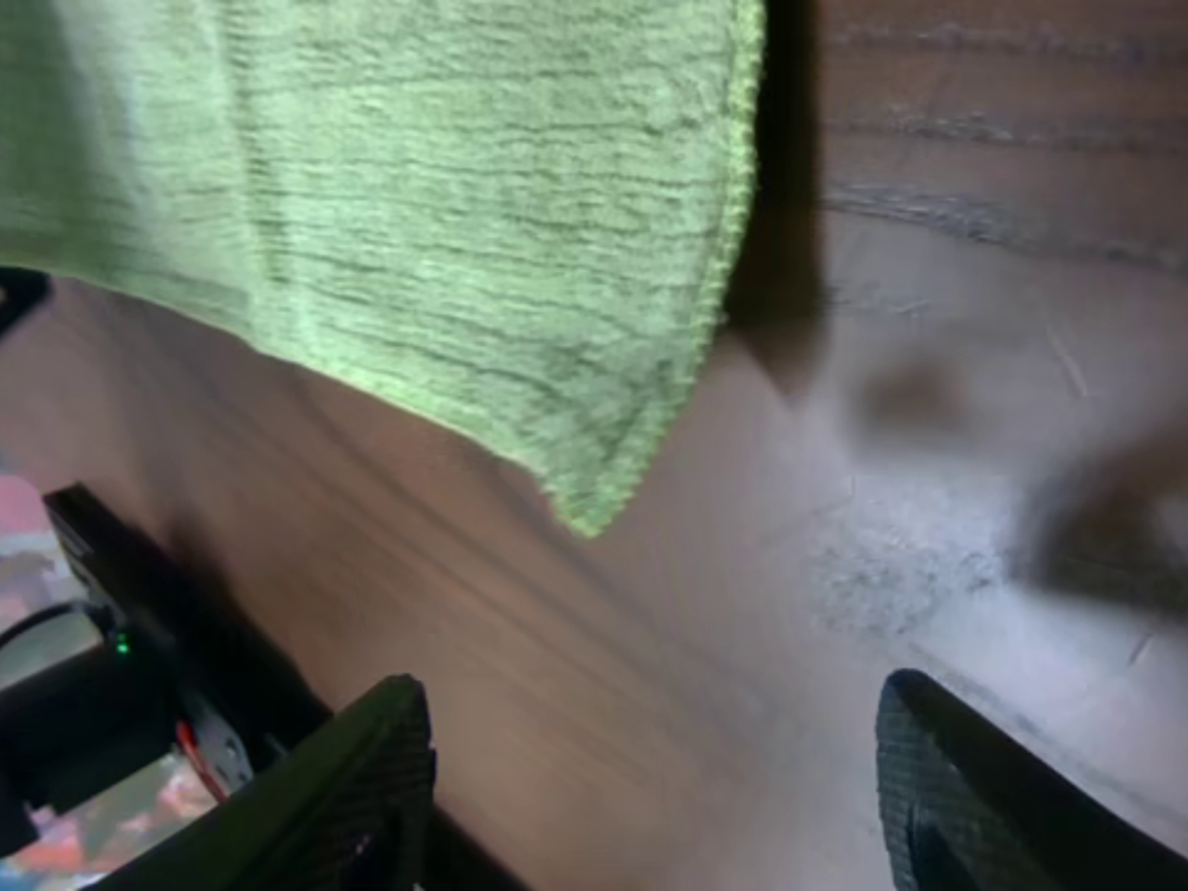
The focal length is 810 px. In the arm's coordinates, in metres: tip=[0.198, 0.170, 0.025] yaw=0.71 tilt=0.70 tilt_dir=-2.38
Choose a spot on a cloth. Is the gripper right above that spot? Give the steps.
Cloth: at (421, 186)
Going straight down, the gripper lands at: (825, 571)
Gap right in the picture ~ -0.093 m
Gap up in the picture ~ 0.048 m
Picture right, in the arm's axes = (cos(yaw), sin(yaw)) = (cos(0.71), sin(0.71)) = (0.758, 0.652)
Picture up, in the arm's axes = (-sin(yaw), cos(yaw)) = (-0.652, 0.758)
Move = gap right * picture right + gap up * picture up = -0.093 * (0.758, 0.652) + 0.048 * (-0.652, 0.758) = (-0.102, -0.024) m
New position = tip + move = (0.198, 0.170) + (-0.102, -0.024) = (0.096, 0.146) m
Length of the move = sqrt((-0.102)**2 + (-0.024)**2) = 0.105 m
Lined up (within 0.02 m)? 0.105 >= 0.02, so no
